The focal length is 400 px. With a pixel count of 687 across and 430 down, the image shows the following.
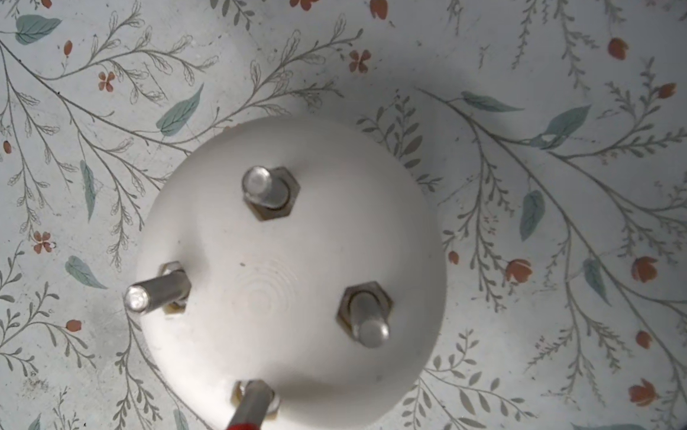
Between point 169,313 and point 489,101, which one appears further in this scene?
point 489,101

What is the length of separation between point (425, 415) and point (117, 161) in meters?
0.220

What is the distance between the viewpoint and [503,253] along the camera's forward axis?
22.1 centimetres

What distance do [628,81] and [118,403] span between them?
31.2cm

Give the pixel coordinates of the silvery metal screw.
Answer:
(254,399)

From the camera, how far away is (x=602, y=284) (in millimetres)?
221

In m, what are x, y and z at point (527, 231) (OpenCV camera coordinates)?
(0.087, 0.009, 0.222)

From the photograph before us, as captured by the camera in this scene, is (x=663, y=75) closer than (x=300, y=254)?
No

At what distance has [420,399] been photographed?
0.217m

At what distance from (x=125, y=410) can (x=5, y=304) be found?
0.105m

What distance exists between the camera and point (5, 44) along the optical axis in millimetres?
222

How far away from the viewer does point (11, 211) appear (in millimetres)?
217

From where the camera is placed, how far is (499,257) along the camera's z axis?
0.221 m

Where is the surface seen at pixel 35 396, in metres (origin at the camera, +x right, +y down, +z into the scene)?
(-0.199, 0.109, 0.213)

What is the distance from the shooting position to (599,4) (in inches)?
8.92

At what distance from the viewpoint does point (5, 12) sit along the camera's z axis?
0.223 meters

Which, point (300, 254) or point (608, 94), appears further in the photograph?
point (608, 94)

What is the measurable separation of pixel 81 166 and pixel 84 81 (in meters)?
0.048
